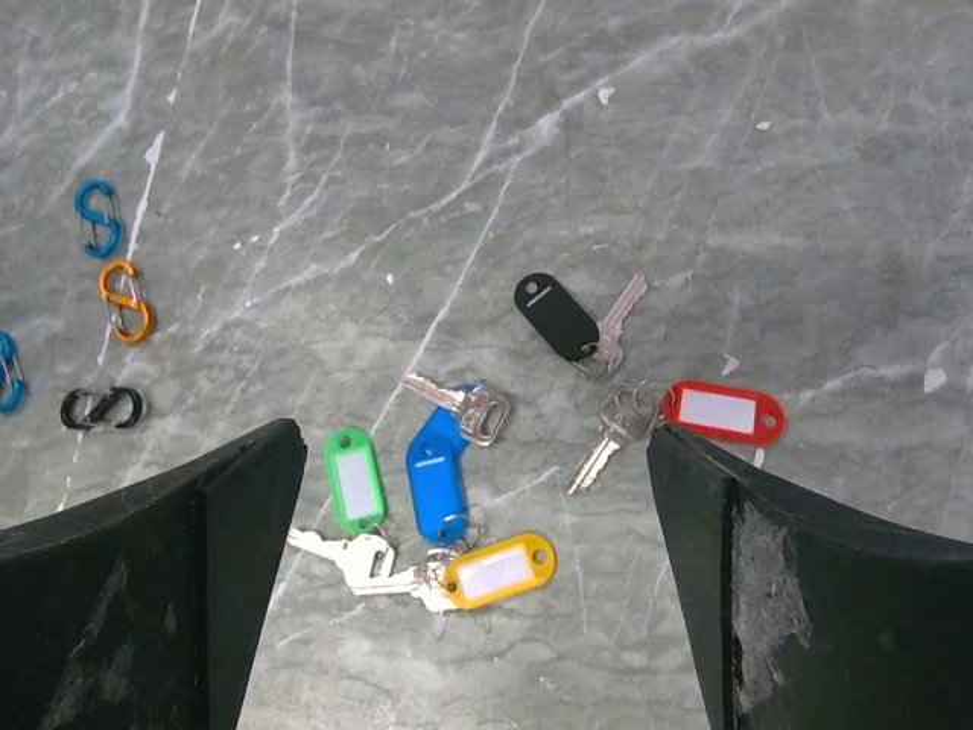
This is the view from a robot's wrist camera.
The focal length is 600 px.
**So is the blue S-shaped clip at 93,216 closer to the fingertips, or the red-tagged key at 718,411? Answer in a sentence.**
When the blue S-shaped clip at 93,216 and the red-tagged key at 718,411 are compared by distance to the fingertips, the closer is the red-tagged key.

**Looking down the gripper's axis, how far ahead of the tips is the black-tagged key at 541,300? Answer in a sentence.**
Along the tool axis, the black-tagged key at 541,300 sits beyond the tool tip by 4.5 inches.

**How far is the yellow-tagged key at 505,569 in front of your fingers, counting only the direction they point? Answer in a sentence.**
To be level with the yellow-tagged key at 505,569, the gripper must still advance 0.4 inches.

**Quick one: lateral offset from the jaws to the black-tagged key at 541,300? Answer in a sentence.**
Measured sideways from the fingers, the position of the black-tagged key at 541,300 is 0.9 inches right.

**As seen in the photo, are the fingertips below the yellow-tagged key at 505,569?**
No.

